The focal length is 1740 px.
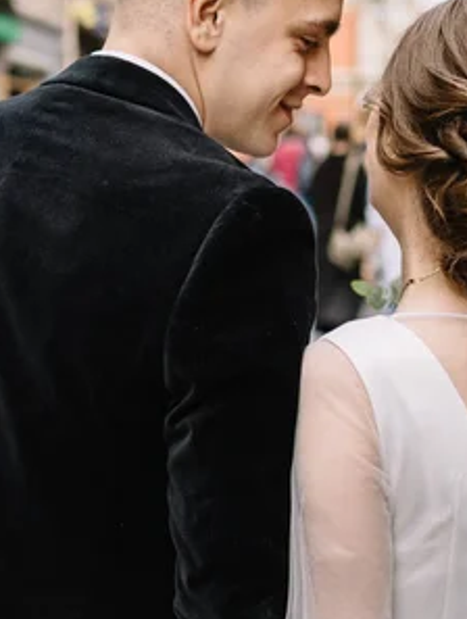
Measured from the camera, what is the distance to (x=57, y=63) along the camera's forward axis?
115ft

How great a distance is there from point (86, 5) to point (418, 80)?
34546 mm

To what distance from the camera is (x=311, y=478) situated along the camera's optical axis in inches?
68.2

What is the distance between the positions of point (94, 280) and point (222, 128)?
1.21 feet

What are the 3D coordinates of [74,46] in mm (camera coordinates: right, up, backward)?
(-3363, 5535, -36833)

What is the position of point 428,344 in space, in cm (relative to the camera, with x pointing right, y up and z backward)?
(20, -4, -179)

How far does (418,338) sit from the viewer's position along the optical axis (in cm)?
179

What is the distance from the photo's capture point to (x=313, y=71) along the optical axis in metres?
2.08

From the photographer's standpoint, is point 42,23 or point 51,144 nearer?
point 51,144

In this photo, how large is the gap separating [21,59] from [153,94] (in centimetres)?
3073

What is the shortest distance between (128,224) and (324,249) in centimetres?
872

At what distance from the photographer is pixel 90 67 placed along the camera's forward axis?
1.95m

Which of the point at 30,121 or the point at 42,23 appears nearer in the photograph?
the point at 30,121

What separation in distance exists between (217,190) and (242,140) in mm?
307

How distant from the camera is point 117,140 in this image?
6.03 ft

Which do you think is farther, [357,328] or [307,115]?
[307,115]

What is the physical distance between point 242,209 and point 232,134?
1.03 ft

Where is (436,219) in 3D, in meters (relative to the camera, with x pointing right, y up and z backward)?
(0.21, 0.09, -1.83)

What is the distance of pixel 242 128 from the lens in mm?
2039

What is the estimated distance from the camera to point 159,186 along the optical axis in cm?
177

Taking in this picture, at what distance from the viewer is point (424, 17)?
1.87 m
